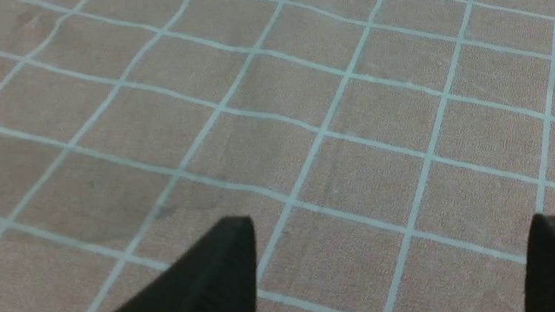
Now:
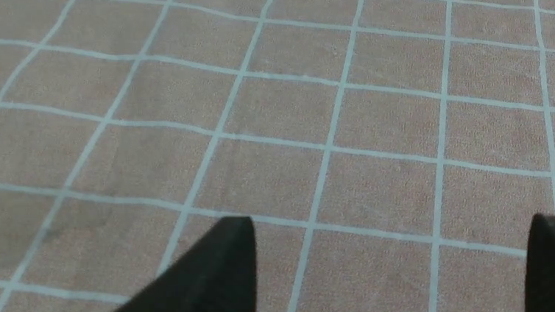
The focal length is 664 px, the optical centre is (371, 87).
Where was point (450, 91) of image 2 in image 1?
[554, 112]
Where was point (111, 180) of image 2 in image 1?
[222, 166]
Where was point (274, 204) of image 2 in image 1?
[374, 207]
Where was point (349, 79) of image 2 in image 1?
[452, 91]
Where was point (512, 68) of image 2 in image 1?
out of view
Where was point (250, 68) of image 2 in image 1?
[356, 70]
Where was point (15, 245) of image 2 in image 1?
[132, 218]
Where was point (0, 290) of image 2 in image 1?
[115, 259]
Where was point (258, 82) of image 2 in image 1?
[363, 84]
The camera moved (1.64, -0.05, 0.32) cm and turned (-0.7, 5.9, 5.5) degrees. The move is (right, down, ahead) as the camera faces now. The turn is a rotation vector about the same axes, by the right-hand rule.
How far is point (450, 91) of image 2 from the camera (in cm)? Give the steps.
Match in image 1: (554, 112)
Lens distortion: small
With the camera's turn undone = (554, 112) rotated by (0.7, -5.9, -5.5) degrees = (483, 89)
Parallax in x = 483 - 450 = 33 px
Pixels from centre = 483 - 371 = 112 px
Depth = (focal length * move right - pixels from centre * move ahead) / parallax = (664 * 1.64 - 112 * 0.32) / 33 = (1088.96 - 35.84) / 33 = 1053.12 / 33 = 31.9 cm
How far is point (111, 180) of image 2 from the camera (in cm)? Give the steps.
Match in image 1: (222, 166)
Lens distortion: small
With the camera's turn undone = (222, 166) rotated by (0.7, -5.9, -5.5) degrees = (157, 178)
Parallax in x = 157 - 111 = 46 px
Pixels from centre = 157 - 371 = -214 px
Depth = (focal length * move right - pixels from centre * move ahead) / parallax = (664 * 1.64 - (-214) * 0.32) / 46 = (1088.96 - (-68.48)) / 46 = 1157.44 / 46 = 25.2 cm
